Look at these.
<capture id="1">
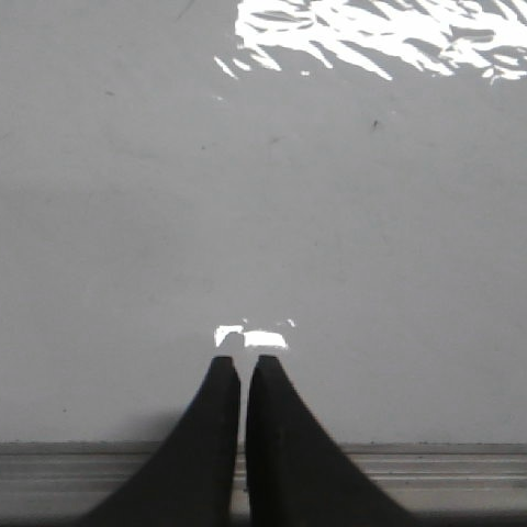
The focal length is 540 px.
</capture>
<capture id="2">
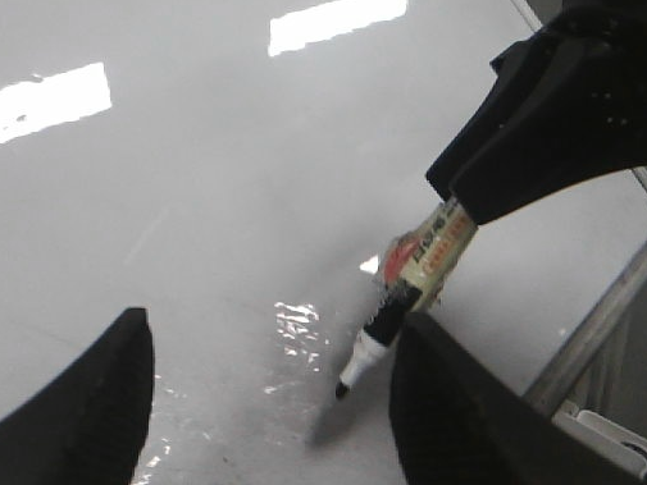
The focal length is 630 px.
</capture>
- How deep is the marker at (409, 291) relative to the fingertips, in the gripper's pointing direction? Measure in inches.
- approx. 5.0 in
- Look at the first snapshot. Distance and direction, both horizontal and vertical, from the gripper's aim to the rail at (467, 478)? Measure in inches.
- right: 2.4 in / down: 1.6 in
